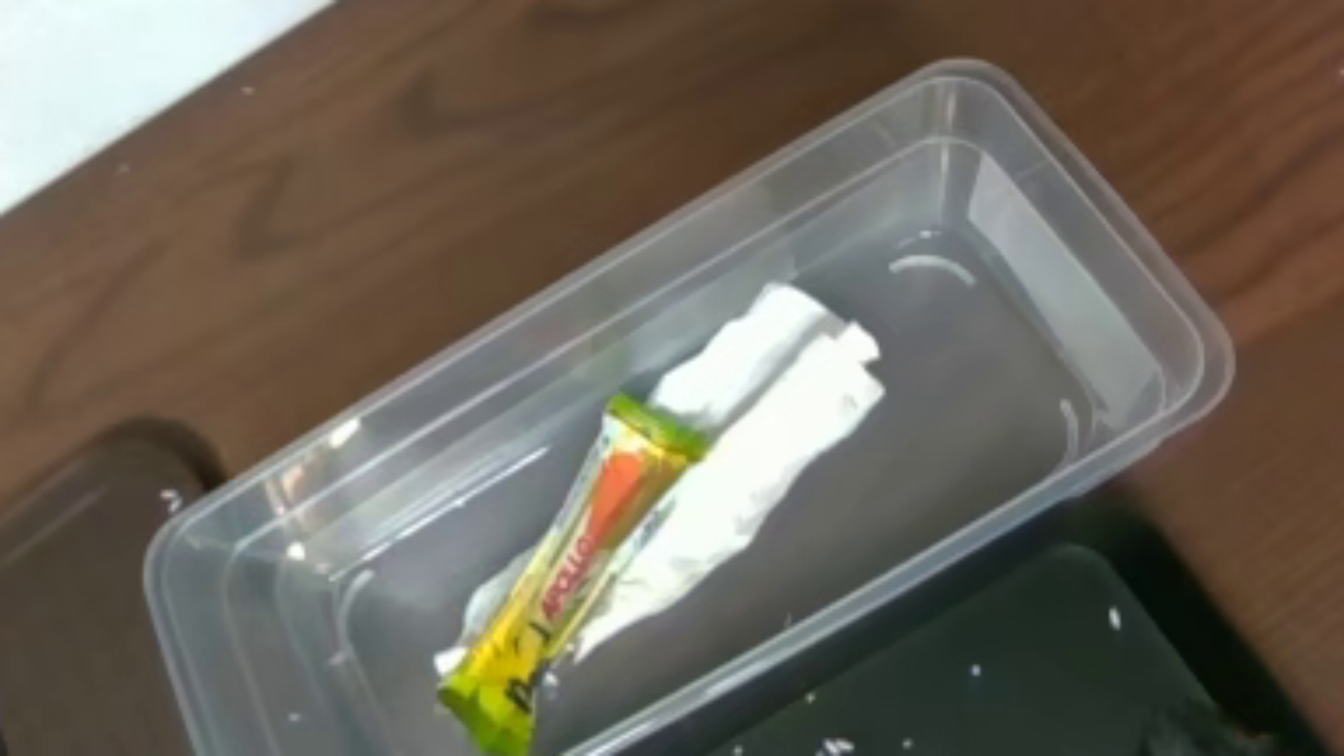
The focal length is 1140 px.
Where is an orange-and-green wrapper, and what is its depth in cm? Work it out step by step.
Pixel: (645, 453)
Edges: (473, 740), (661, 416)
Size in the image = sqrt((661 - 473)^2 + (740 - 416)^2) = 375 px
True size: about 13.4 cm
Depth = focal length * true size / size in the image = 1140 * 13.4 / 375 = 40.7 cm
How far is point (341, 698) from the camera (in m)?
0.44
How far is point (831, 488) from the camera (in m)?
0.42
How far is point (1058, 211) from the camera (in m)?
0.35
